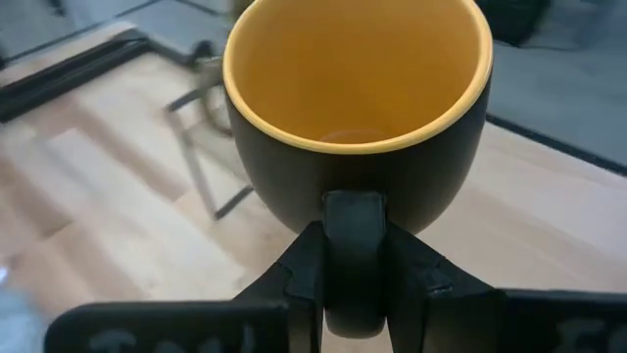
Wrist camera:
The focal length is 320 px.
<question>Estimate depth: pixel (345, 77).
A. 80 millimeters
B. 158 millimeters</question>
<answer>B. 158 millimeters</answer>
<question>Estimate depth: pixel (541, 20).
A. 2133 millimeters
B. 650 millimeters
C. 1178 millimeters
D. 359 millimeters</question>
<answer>A. 2133 millimeters</answer>
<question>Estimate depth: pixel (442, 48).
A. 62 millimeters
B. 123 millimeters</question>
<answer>B. 123 millimeters</answer>
